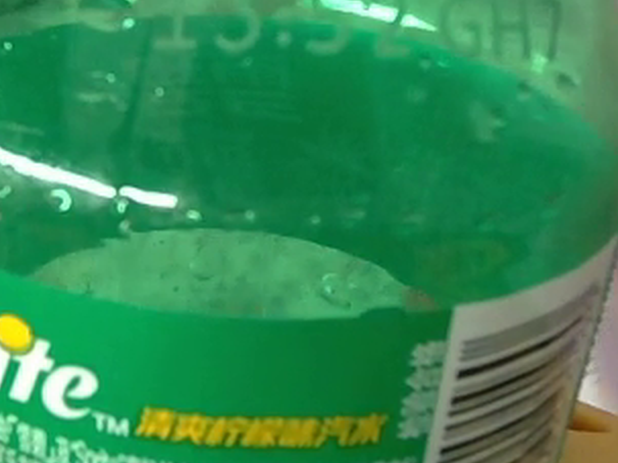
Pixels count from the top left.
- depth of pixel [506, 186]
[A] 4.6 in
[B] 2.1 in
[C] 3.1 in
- B
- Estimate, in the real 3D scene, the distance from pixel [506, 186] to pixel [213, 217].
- 0.8 in
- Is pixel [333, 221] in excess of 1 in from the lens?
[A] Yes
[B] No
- A
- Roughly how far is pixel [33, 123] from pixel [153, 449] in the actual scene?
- 0.8 in
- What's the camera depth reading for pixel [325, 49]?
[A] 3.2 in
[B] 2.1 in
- B
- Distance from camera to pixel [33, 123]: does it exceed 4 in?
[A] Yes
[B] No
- B
